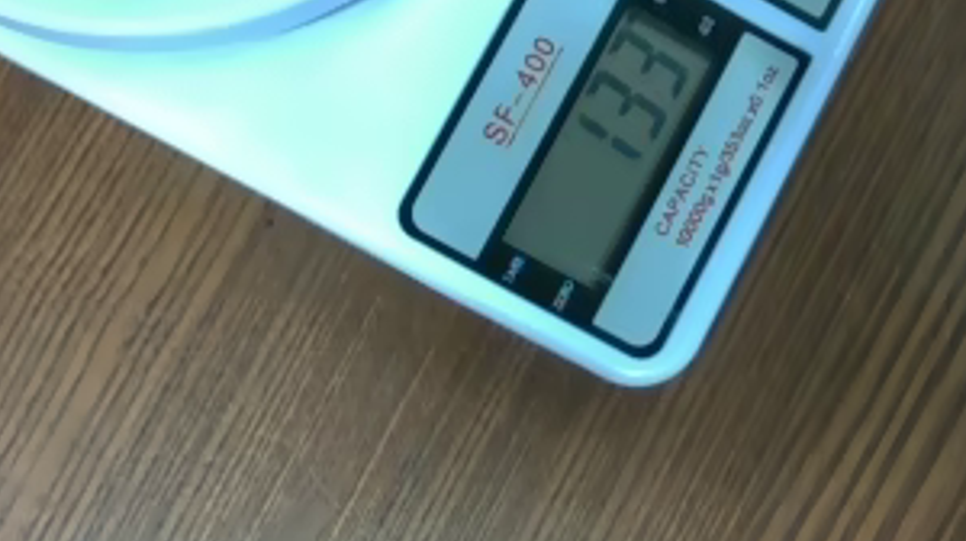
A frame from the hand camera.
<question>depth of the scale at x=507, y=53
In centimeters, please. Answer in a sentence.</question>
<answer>Measured from the camera, the scale at x=507, y=53 is 19.8 centimeters away.</answer>
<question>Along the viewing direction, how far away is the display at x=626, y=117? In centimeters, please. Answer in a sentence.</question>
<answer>From where the picture was taken, the display at x=626, y=117 is about 20.0 centimeters away.</answer>
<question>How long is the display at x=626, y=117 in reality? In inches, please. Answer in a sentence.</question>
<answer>The longest side of the display at x=626, y=117 is approximately 2.0 inches.</answer>
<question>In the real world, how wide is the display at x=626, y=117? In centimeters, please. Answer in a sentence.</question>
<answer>The estimated width of the display at x=626, y=117 is 2.0 centimeters.</answer>
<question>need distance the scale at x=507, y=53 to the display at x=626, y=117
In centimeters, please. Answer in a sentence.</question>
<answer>The vector from the scale at x=507, y=53 to the display at x=626, y=117 has a length of 2.6 centimeters.</answer>
